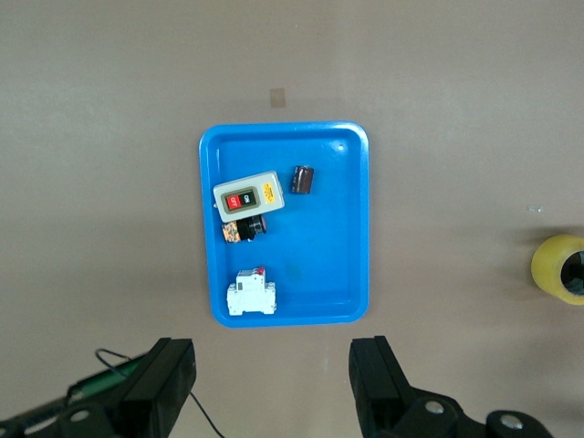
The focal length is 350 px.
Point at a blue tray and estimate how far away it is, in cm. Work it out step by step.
Pixel: (313, 250)
Edges: (282, 123), (290, 325)
Span in pixels = √((290 - 282)² + (325 - 123)²) = 202 px
Actual span ≈ 33.1 cm
Depth = focal length · actual span / span in pixels = 350 · 33.1 / 202 = 57.4 cm
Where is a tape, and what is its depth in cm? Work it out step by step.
Pixel: (558, 260)
Edges: (557, 235), (557, 297)
Span in pixels = 297 - 235 = 62 px
Actual span ≈ 10.4 cm
Depth = focal length · actual span / span in pixels = 350 · 10.4 / 62 = 58.7 cm
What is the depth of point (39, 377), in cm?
63.7
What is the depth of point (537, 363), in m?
0.660
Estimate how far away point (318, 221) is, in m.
0.599
